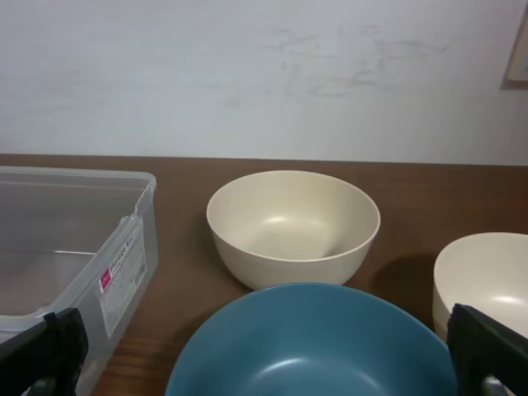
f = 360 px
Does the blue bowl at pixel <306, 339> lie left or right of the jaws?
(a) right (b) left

a

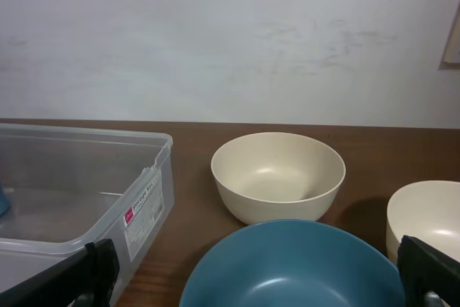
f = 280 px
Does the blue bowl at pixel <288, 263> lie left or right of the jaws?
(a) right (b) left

a

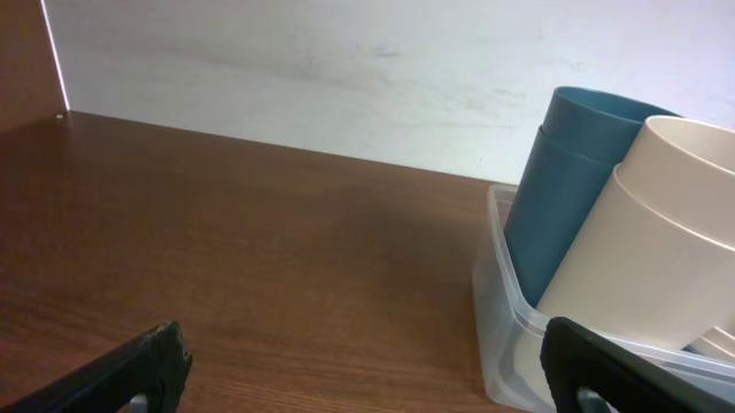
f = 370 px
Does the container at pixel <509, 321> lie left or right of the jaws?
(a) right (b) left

a

